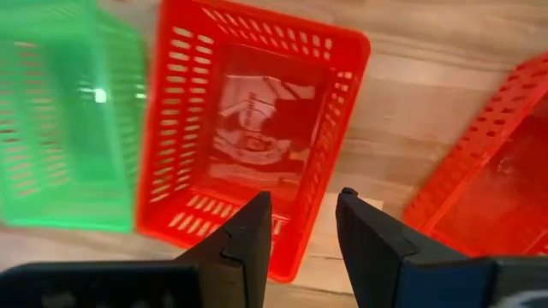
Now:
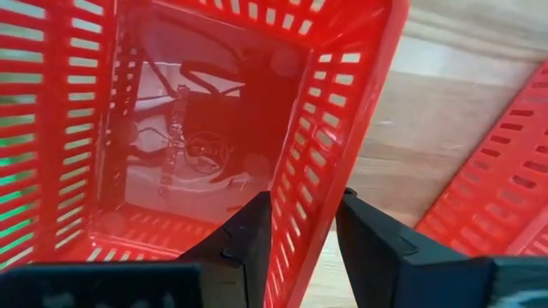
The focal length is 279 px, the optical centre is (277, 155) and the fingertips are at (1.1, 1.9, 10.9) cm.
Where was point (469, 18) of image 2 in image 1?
[447, 42]
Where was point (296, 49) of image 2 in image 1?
[324, 67]
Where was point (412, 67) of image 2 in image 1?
[412, 78]
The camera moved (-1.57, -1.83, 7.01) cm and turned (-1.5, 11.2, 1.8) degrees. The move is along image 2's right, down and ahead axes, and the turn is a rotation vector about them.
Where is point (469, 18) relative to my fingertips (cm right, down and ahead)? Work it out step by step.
Same point in image 1: (447, 42)
Lens distortion: small
Without the rotation = (447, 42) rotated by (1.5, -11.2, -1.8) degrees = (377, 40)
Parallax in x = 377 - 469 = -92 px
Pixels from centre = 377 - 277 = 100 px
Depth = (focal length × move right - pixels from centre × move ahead) / parallax = (279 × (-1.57) - 100 × 7.01) / (-92) = (-438.03 - 701) / (-92) = -1139.03 / (-92) = 12.4 cm
Right of the camera ≈ 8.7 cm
Down from the camera ≈ -6.2 cm
Offset = (right, down, depth) - fingertips = (8.7, -6.2, 12.4) - (1.1, 1.9, 10.9) = (7.6, -8.1, 1.5) cm
Between the fingers? no
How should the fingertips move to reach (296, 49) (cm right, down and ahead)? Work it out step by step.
Same point in image 1: (324, 67)
Lens distortion: small
Without the rotation = (324, 67) rotated by (1.5, -11.2, -1.8) degrees = (266, 59)
Parallax in x = 266 - 296 = -30 px
Pixels from centre = 266 - 277 = -11 px
Depth = (focal length × move right - pixels from centre × move ahead) / parallax = (279 × (-1.57) - (-11) × 7.01) / (-30) = (-438.03 - (-77.11)) / (-30) = -360.92 / (-30) = 12.0 cm
Right of the camera = (x - centre x) × depth / focal length = (296 - 277) × 12.0 / 279 = 0.8 cm
Down from the camera = (y - centre y) × depth / focal length = (49 - 155) × 12.0 / 279 = -4.6 cm
Offset = (right, down, depth) - fingertips = (0.8, -4.6, 12.0) - (1.1, 1.9, 10.9) = (-0.3, -6.5, 1.1) cm
Between the fingers? no
